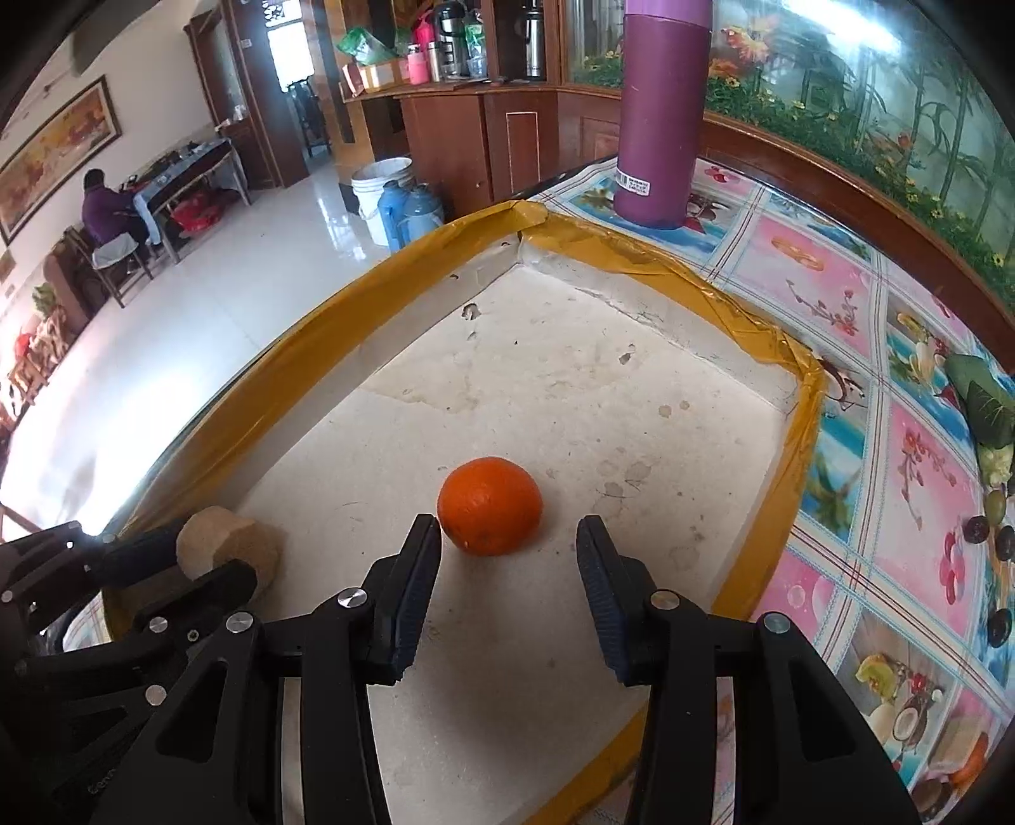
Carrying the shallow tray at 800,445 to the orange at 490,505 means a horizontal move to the left in the frame.
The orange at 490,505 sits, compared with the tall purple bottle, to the left in the photo.
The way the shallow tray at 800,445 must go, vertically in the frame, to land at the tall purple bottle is up.
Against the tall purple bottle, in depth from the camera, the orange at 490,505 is closer.
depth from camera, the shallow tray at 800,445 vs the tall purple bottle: closer
